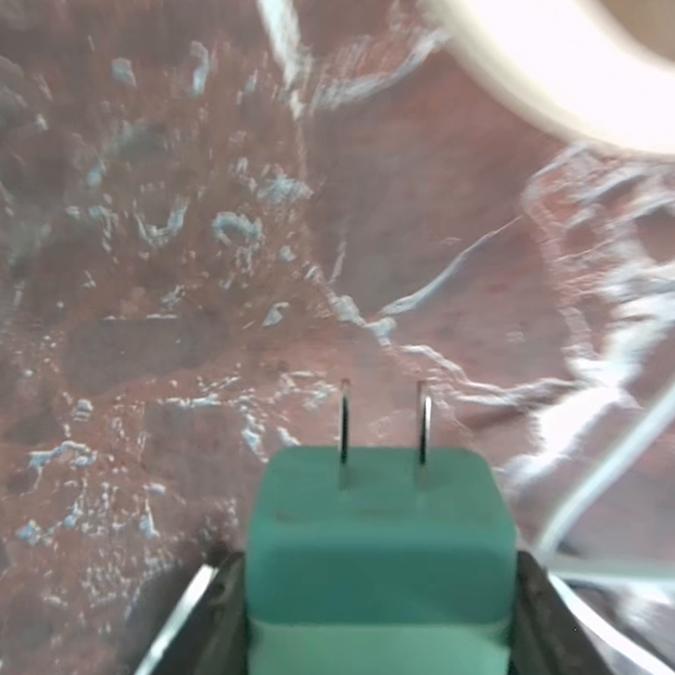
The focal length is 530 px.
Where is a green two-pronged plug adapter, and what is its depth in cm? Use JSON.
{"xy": [380, 545], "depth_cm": 7.7}
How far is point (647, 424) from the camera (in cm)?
19.2
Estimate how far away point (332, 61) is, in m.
0.19
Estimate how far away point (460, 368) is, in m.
0.19
